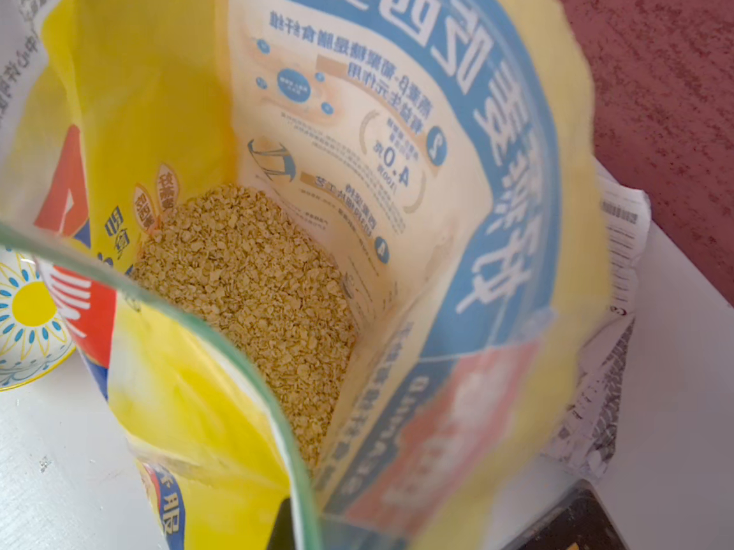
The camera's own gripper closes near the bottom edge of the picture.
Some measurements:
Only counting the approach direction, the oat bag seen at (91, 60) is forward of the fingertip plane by 9.3 cm.
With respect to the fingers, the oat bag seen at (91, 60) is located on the left.
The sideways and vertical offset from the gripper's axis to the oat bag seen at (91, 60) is 7.1 cm to the left and 8.4 cm up.
